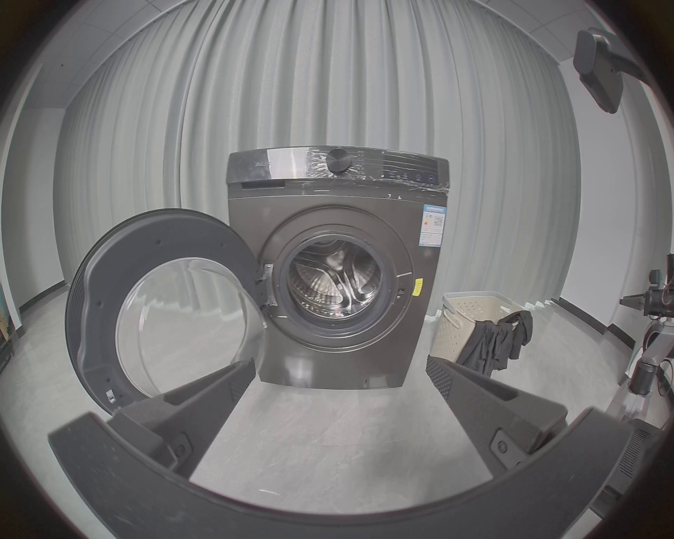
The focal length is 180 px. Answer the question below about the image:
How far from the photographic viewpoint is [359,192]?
421 millimetres

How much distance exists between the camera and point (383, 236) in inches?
18.31

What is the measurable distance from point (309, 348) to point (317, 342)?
34mm

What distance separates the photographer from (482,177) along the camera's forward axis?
852 millimetres

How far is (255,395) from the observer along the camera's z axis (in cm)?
60.7

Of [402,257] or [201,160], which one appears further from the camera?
[201,160]

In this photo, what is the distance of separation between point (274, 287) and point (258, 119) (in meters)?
0.94

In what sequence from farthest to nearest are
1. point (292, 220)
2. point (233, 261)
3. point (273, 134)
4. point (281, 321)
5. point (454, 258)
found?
point (454, 258) → point (273, 134) → point (281, 321) → point (292, 220) → point (233, 261)

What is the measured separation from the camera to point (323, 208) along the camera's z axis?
0.45m

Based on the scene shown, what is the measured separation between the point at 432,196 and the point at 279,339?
0.63m

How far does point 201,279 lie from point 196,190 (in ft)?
1.85

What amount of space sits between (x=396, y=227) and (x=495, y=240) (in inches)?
42.31

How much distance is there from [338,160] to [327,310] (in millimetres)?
464

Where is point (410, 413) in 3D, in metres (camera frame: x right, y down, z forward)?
(0.284, 0.551, 0.553)

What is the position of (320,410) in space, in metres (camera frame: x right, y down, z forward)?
(-0.061, 0.533, 0.577)

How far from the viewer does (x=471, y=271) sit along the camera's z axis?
110.6 cm

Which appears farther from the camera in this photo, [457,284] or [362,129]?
[457,284]

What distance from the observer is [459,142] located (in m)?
0.79

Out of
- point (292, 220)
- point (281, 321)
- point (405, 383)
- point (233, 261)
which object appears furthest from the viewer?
point (405, 383)

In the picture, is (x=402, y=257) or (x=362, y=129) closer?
(x=402, y=257)

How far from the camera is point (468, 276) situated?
1133 millimetres

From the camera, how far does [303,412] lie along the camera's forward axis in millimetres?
566

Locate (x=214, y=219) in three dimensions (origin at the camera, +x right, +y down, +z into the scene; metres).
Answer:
(-0.245, -0.100, 0.318)
